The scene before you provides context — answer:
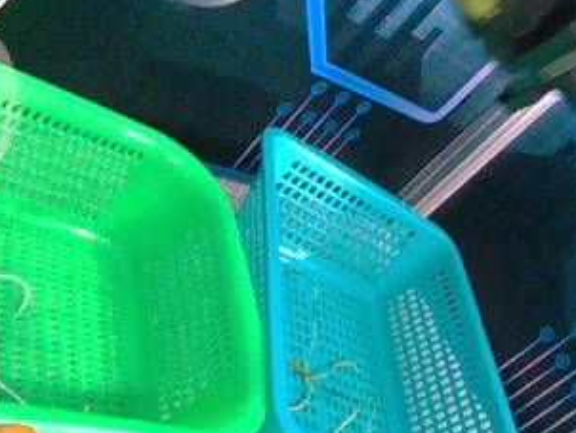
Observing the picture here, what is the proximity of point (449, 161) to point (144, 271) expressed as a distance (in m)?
0.50

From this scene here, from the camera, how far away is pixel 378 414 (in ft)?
2.28

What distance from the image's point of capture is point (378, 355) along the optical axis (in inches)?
29.86

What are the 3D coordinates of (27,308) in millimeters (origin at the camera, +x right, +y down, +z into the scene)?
(-172, 61, 531)

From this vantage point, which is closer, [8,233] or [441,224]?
[8,233]

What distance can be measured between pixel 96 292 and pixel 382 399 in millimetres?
292

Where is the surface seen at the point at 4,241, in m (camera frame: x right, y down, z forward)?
(-0.196, 0.017, 0.556)

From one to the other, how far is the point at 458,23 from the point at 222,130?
0.28m

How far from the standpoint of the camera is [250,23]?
698 millimetres

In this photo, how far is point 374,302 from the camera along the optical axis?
32.02 inches

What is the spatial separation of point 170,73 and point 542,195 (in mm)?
468

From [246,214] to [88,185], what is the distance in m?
0.15

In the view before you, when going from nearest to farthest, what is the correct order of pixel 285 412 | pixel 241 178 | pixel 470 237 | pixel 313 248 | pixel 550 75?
1. pixel 550 75
2. pixel 285 412
3. pixel 313 248
4. pixel 241 178
5. pixel 470 237

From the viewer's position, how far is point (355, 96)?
2.708 ft

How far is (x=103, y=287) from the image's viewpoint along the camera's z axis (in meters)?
0.59

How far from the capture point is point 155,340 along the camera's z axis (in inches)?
22.05

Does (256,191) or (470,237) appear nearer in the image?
(256,191)

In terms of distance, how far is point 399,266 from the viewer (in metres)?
0.81

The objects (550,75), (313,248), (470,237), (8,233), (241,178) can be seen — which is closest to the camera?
(550,75)

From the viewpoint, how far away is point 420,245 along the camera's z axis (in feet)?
2.62

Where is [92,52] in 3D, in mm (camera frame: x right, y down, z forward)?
(-165, -141, 665)

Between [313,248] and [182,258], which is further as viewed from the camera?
[313,248]

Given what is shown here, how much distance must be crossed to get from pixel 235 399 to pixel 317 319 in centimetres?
26.4
